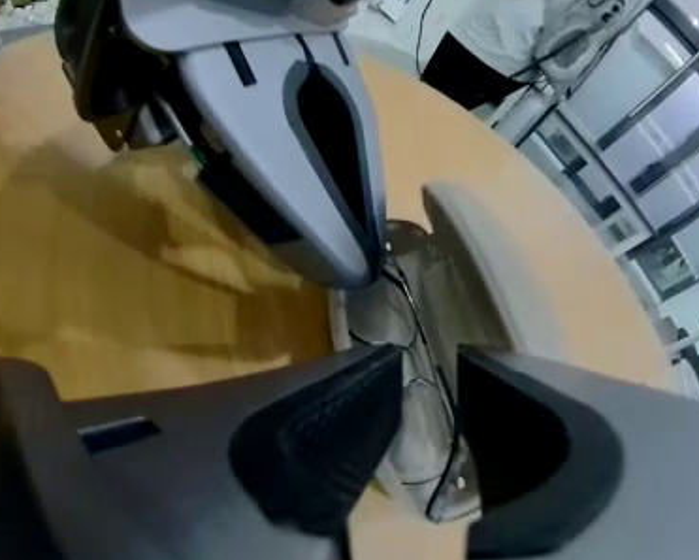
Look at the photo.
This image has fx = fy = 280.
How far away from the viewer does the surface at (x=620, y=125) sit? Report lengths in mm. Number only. 2112
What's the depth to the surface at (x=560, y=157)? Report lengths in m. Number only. 2.899
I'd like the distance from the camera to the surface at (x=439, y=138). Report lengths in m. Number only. 0.317
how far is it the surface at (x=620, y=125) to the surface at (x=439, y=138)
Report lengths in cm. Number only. 398.6
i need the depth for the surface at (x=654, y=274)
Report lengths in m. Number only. 2.569
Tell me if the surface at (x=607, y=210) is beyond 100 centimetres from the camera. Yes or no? Yes.
